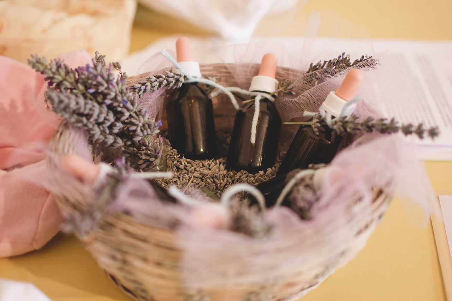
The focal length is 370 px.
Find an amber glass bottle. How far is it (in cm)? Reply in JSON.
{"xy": [263, 127], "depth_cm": 27.4}
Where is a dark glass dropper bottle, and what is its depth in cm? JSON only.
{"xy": [311, 141], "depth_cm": 25.2}
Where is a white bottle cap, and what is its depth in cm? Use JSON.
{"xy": [337, 105], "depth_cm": 24.0}
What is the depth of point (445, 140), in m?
0.359
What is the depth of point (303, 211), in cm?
19.6
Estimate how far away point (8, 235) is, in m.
0.255
